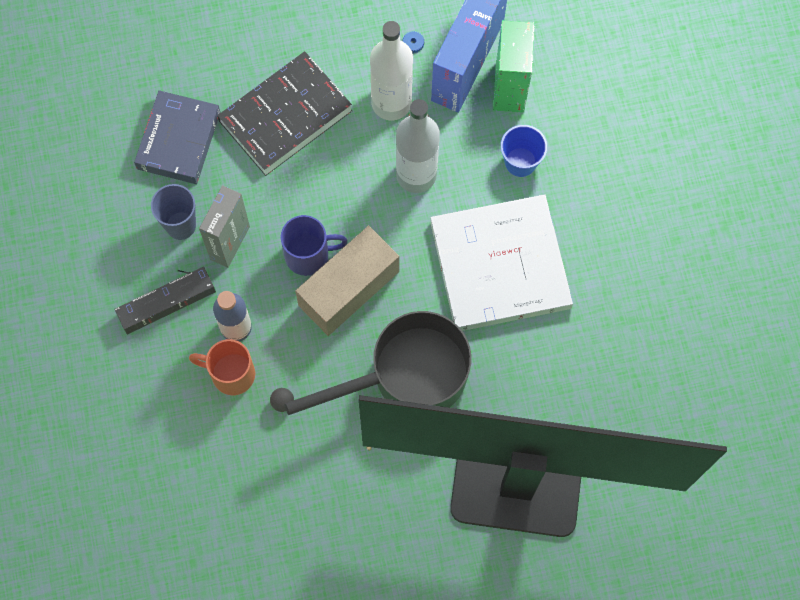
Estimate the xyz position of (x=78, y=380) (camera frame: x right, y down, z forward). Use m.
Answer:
(-0.573, 0.144, 2.771)

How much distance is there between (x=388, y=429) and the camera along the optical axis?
243.4 centimetres

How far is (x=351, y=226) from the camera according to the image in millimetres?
2859

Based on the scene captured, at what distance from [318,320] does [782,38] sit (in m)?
1.050

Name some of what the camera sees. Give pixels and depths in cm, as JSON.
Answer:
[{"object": "ball", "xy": [280, 398], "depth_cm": 272.0}, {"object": "gear", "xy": [415, 38], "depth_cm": 295.6}]

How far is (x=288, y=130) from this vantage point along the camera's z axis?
288.0 cm

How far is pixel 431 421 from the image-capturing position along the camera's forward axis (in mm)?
2336

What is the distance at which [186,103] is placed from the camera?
2890 mm

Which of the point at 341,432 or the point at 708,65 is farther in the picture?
the point at 708,65

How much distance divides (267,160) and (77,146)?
36.2cm

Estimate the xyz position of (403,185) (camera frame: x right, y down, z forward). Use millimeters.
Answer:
(6, -211, 2866)

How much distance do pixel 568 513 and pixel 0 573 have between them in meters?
0.984

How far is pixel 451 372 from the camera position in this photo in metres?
2.775

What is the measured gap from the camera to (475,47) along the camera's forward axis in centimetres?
278.4

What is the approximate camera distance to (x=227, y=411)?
2.756m

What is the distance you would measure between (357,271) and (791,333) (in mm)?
791

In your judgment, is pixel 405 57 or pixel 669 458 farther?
pixel 405 57
